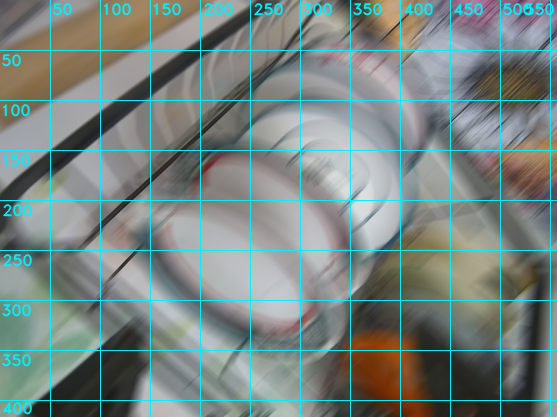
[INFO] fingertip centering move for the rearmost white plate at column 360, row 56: 3.4 in right, 2.8 in up.
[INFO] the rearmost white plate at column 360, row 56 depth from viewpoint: 11.0 in.
